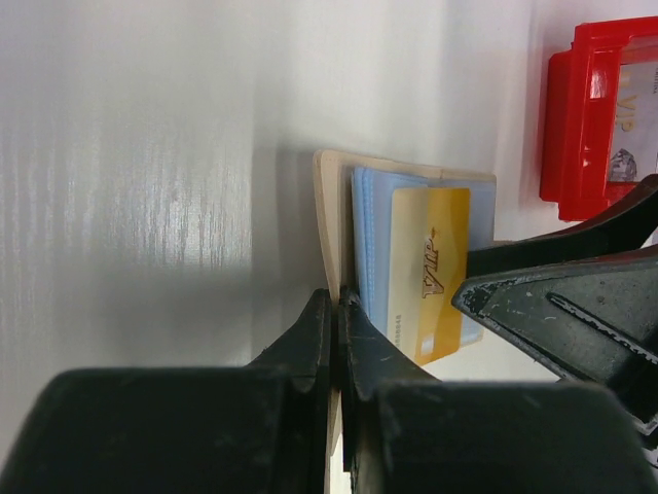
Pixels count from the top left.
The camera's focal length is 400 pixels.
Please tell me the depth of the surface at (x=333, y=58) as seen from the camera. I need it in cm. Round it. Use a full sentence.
In this image, the depth of the surface at (x=333, y=58) is roughly 15 centimetres.
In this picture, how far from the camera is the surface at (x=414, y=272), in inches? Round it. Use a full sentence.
The camera sees the surface at (x=414, y=272) at a depth of 7 inches.
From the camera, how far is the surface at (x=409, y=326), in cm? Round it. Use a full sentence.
The surface at (x=409, y=326) sits 17 centimetres from the camera.
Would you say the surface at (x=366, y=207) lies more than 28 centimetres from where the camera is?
no
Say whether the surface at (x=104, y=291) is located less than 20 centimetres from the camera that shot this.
yes
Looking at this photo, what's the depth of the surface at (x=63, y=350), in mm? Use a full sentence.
From where the picture was taken, the surface at (x=63, y=350) is about 101 millimetres away.
